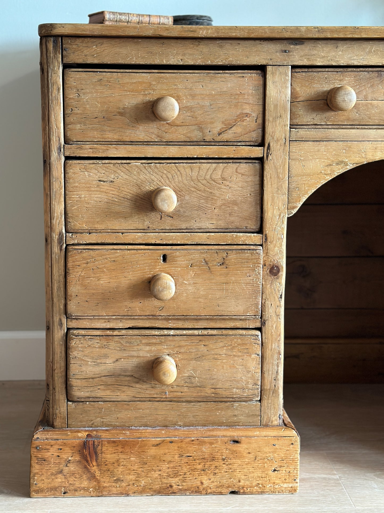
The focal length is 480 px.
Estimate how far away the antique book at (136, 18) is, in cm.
101.5
